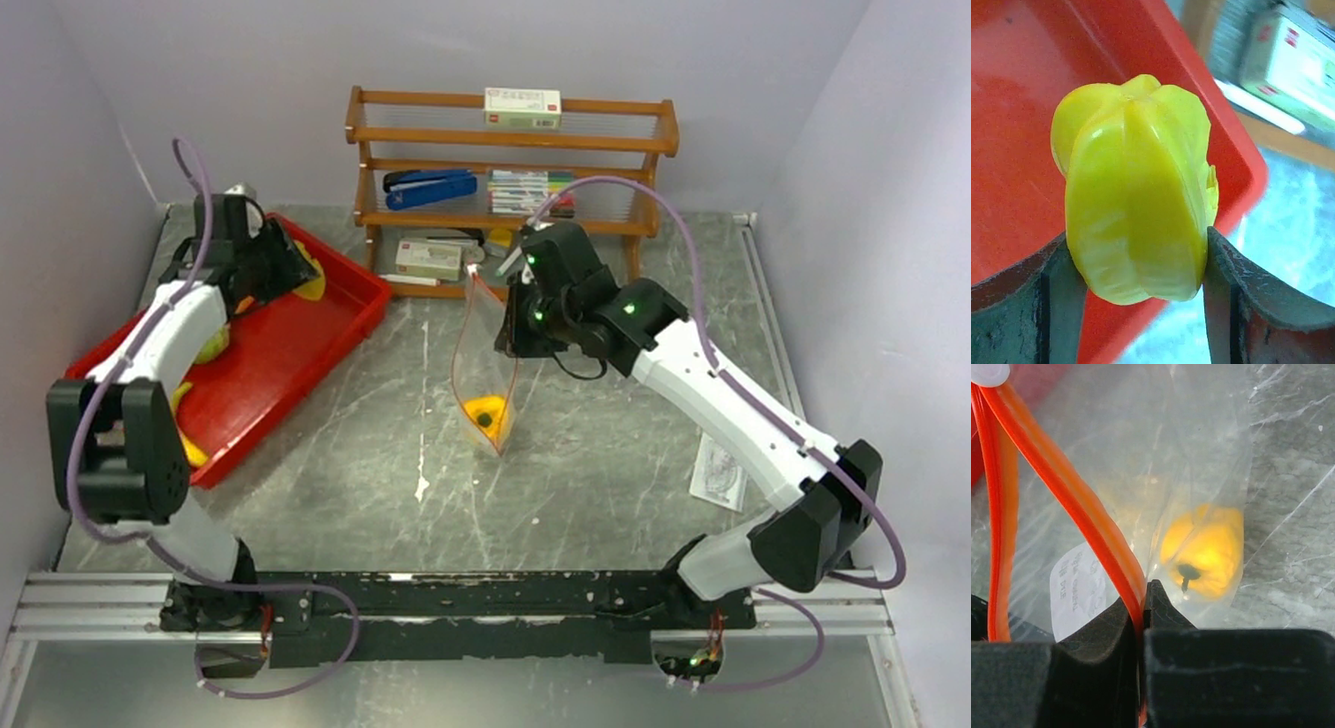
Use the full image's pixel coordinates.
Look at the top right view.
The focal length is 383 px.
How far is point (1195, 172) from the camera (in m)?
0.109
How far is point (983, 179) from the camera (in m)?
0.246
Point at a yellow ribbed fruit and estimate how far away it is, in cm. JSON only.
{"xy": [1137, 191], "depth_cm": 10.1}
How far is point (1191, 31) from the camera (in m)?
0.280
